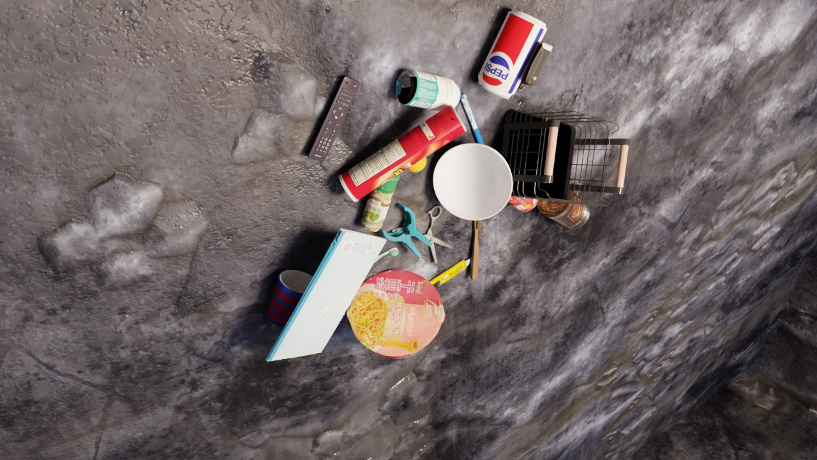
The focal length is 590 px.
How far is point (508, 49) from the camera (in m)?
0.948
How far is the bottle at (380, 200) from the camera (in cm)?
102.2
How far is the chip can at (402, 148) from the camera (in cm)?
95.1
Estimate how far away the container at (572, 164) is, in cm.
111.5
